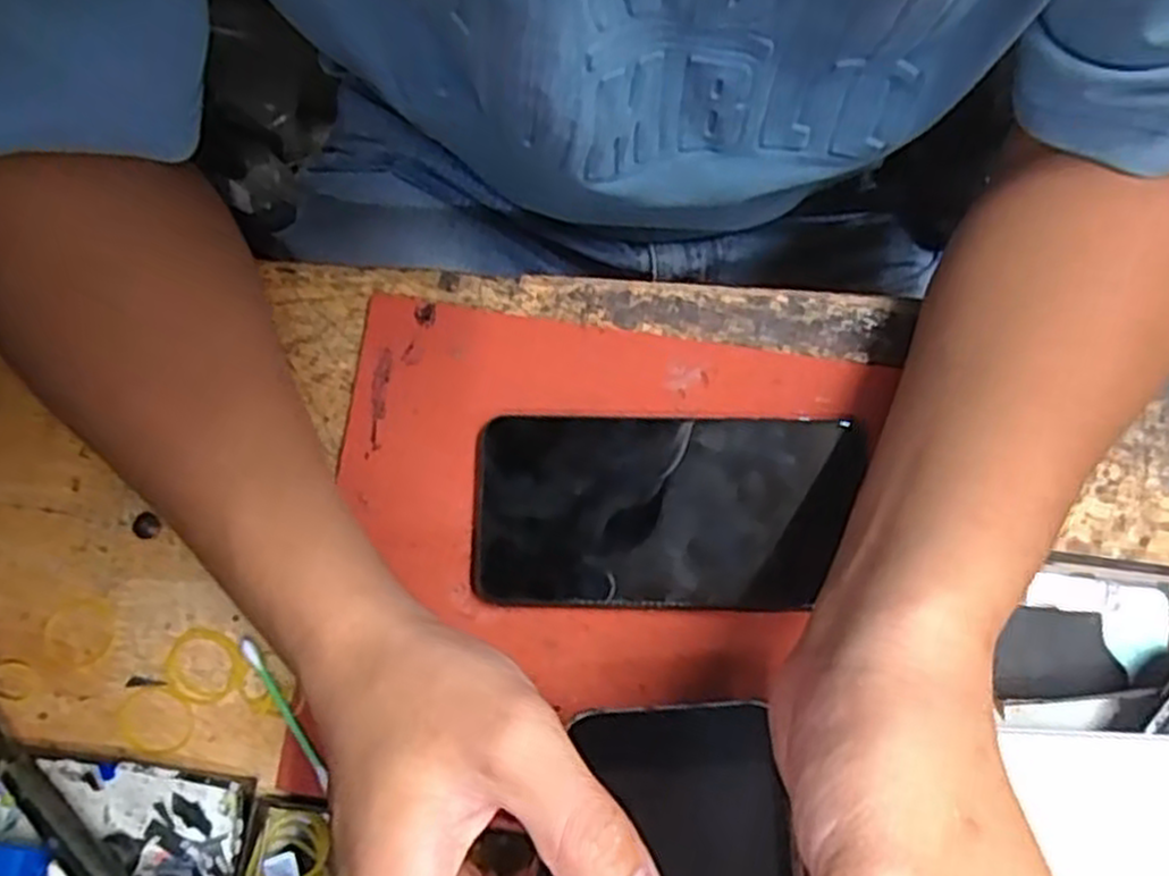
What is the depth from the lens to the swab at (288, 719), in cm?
34.1
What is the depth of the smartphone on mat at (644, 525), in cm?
35.0
